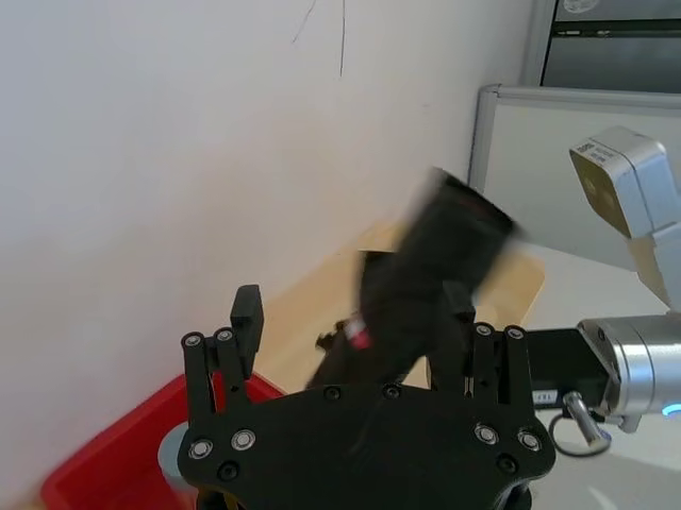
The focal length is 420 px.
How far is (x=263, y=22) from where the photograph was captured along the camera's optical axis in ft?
1.24

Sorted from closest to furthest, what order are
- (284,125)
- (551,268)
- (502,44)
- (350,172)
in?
(284,125) < (350,172) < (551,268) < (502,44)

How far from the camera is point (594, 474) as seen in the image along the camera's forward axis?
0.41m

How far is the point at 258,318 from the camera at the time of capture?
169 mm

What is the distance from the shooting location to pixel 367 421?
110 millimetres

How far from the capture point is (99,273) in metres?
0.33

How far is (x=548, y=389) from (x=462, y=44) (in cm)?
66.3

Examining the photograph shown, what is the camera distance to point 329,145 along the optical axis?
51.5cm

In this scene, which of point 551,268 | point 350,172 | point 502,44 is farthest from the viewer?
point 502,44

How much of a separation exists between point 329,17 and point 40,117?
0.30m

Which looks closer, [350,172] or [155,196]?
[155,196]

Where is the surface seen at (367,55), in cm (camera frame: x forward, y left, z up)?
(51.7, -3.5, 24.9)

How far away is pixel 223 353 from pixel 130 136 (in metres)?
0.24

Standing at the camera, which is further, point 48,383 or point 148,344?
point 148,344

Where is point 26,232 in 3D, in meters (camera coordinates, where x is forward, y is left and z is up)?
(0.275, 0.208, 0.016)

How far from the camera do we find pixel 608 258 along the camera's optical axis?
0.87m

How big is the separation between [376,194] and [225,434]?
565 mm

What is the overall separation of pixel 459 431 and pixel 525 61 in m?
1.16

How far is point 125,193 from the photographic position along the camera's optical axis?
32.4 cm

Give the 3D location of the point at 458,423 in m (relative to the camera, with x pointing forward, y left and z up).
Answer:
(0.108, -0.031, -0.043)

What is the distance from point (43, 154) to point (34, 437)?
0.700ft

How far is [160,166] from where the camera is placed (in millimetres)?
342

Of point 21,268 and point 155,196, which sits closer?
point 21,268
